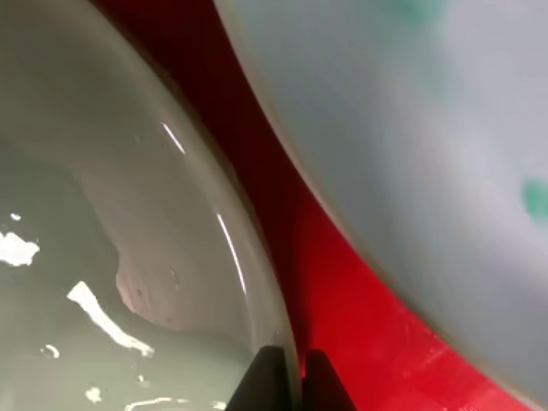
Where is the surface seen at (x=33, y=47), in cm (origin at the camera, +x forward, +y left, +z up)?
(8.2, 4.1, 2.7)

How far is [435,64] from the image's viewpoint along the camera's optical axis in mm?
69

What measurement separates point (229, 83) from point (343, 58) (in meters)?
0.020

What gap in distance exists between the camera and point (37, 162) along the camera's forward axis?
9.2cm

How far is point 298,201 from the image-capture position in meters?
0.085

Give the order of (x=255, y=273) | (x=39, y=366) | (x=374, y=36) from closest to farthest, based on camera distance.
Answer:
(x=374, y=36), (x=255, y=273), (x=39, y=366)

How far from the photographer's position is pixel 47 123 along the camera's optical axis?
88 millimetres

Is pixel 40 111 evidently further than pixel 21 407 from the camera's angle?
No

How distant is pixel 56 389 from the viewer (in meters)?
0.117

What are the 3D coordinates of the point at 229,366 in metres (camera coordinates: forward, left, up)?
(0.104, 0.010, -0.035)

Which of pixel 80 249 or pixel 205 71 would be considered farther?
pixel 80 249

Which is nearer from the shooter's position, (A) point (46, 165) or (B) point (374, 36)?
(B) point (374, 36)

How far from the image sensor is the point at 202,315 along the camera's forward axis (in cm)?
10.0

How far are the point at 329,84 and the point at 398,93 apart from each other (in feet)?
0.035

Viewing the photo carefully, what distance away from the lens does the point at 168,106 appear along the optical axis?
8.2 cm

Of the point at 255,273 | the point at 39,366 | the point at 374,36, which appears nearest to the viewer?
the point at 374,36

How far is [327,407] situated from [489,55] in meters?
0.056

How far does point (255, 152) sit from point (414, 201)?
0.028 m

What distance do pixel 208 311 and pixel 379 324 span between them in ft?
0.114

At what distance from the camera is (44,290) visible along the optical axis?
0.348 ft

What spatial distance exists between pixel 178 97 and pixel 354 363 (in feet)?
0.211

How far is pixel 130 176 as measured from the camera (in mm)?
90

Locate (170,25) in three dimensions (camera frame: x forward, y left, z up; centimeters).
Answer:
(7.7, 1.7, 2.9)
